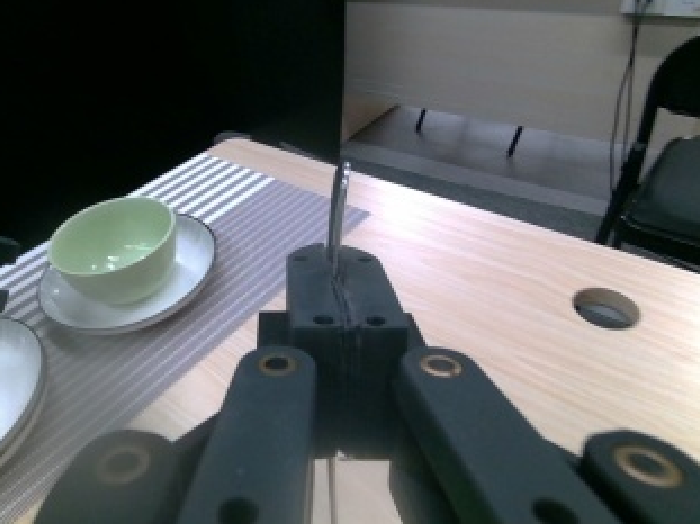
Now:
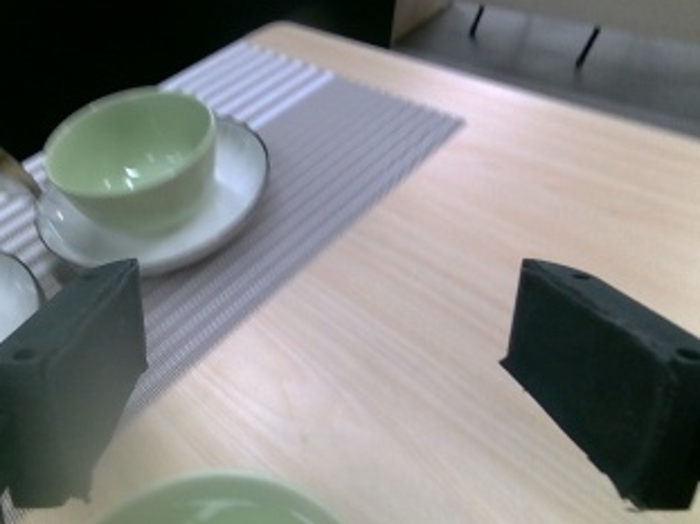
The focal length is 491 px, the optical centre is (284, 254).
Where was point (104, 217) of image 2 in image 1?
[91, 291]
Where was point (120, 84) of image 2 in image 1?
[103, 180]
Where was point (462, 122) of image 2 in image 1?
[367, 213]
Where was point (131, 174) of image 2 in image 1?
[112, 259]
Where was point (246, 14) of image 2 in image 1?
[217, 118]
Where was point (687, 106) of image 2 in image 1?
[599, 187]
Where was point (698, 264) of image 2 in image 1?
[518, 310]
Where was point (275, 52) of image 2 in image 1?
[228, 161]
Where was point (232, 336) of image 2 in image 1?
[186, 375]
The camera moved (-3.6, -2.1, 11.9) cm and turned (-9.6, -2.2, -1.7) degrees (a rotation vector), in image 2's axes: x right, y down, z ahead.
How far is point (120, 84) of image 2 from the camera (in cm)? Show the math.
In image 1: (103, 180)
Lens distortion: small
Corrected for the turn = (103, 180) rotated by (9.6, 2.2, 1.7) degrees = (121, 89)
Shift in y = 89 - 84 = 5 px, too small to triangulate
Depth ≈ 141.5 cm
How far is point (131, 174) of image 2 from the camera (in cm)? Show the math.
In image 1: (112, 259)
Lens distortion: small
Corrected for the turn = (112, 259) rotated by (9.6, 2.2, 1.7) degrees = (132, 172)
Shift in y = 172 - 174 = -2 px, too small to triangulate
Depth ≈ 39.8 cm
